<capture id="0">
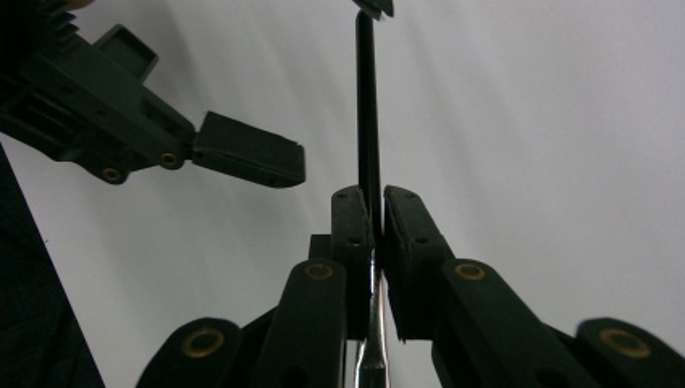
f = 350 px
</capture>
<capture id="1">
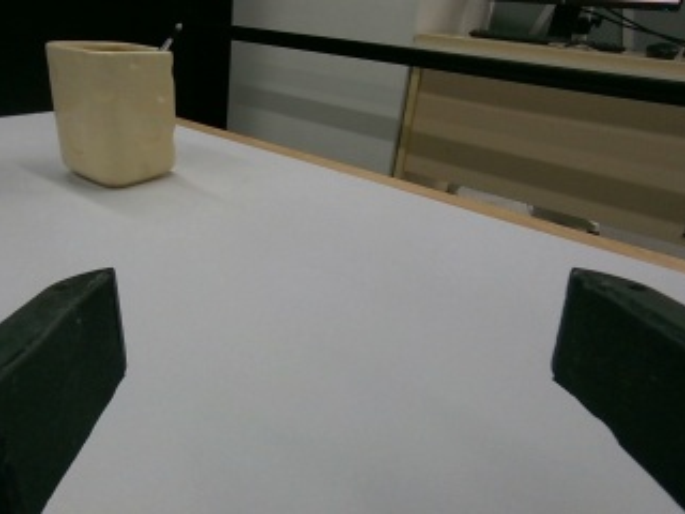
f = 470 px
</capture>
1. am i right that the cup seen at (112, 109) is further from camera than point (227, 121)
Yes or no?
No
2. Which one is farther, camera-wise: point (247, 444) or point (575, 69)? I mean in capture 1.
point (575, 69)
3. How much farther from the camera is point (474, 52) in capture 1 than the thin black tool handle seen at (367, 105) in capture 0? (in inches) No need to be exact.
49
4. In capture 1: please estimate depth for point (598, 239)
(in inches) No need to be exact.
19
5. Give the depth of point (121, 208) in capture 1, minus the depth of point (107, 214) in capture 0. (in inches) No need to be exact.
6
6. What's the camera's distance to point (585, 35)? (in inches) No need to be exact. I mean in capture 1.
71
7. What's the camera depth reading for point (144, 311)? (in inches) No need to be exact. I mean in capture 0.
8
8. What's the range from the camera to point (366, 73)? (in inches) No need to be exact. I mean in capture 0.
4
